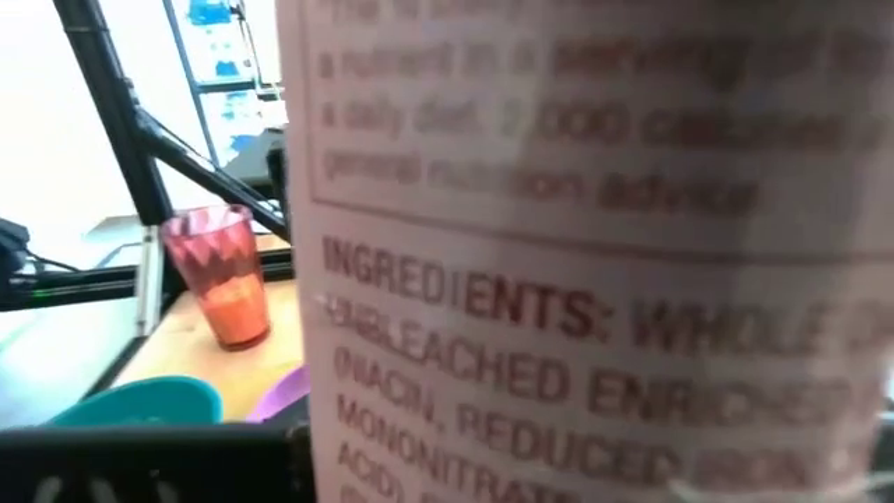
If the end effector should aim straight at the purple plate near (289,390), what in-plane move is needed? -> left: 0.173 m; down: 0.224 m
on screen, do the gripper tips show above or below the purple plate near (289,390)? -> above
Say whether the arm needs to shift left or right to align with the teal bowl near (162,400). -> left
